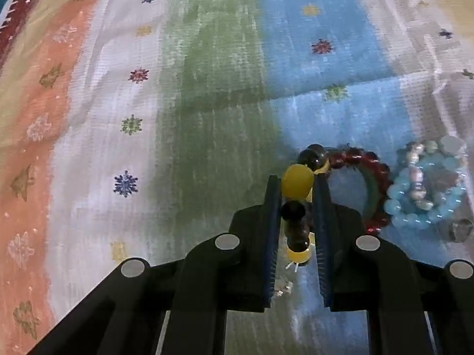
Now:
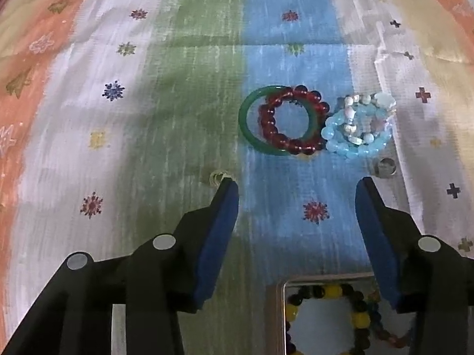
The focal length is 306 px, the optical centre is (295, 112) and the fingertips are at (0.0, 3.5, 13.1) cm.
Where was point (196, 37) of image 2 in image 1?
[211, 97]
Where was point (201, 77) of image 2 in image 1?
[226, 152]
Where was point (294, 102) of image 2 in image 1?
[345, 167]
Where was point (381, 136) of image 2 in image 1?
[453, 192]
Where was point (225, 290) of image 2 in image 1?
out of view
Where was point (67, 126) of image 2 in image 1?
[83, 234]
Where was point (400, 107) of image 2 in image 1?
[470, 148]
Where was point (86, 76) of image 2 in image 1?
[91, 169]
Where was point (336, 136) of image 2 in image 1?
[403, 207]
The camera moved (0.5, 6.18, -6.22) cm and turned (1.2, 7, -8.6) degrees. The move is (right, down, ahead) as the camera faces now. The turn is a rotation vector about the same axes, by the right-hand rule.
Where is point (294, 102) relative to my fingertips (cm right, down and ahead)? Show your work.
Match in image 1: (345, 167)
Lens distortion: small
Without the rotation = (345, 167) rotated by (-1.2, -7, 8.6) degrees = (298, 177)
Disparity in y = 177 - 102 = 75 px
Pixels from centre = 177 - 112 = 65 px
Depth = (focal length * move down - pixels from centre * move ahead) / disparity = (306 * 6.18 - 65 * (-6.22)) / 75 = (1891.08 - (-404.3)) / 75 = 2295.38 / 75 = 30.6 cm
Right of the camera = (x - centre x) * depth / focal length = (294 - 295) * 30.6 / 306 = -0.1 cm
Down from the camera = (y - centre y) * depth / focal length = (102 - 112) * 30.6 / 306 = -1.0 cm
Offset = (right, down, depth) - fingertips = (-0.1, -1.0, 30.6) - (0.0, 3.5, 13.1) = (-0.1, -4.5, 17.5) cm
If I closed now, would that point be between the fingertips? no
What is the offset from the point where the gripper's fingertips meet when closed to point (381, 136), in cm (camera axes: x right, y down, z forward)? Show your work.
Match in image 1: (453, 192)
Lens distortion: too large to triangulate
Estimated depth ≈ 29.1 cm
Right of the camera ≈ 8.4 cm
Down from the camera ≈ 2.4 cm
Offset = (right, down, depth) - fingertips = (8.4, 2.4, 29.1) - (0.0, 3.5, 13.1) = (8.4, -1.1, 16.0) cm
If I closed now, would that point be between the fingertips? no
